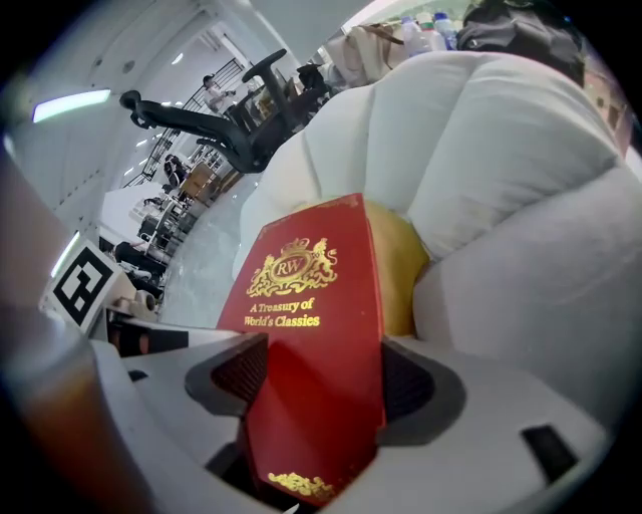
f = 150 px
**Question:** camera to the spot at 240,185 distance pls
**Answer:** ~2015 millimetres.

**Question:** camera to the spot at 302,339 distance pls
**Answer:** ~104 millimetres.

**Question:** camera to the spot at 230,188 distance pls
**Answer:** ~2341 millimetres.

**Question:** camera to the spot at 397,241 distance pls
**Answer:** ~242 millimetres.

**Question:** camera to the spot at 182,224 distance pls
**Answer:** ~2756 millimetres.

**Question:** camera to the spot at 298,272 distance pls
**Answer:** ~132 millimetres.

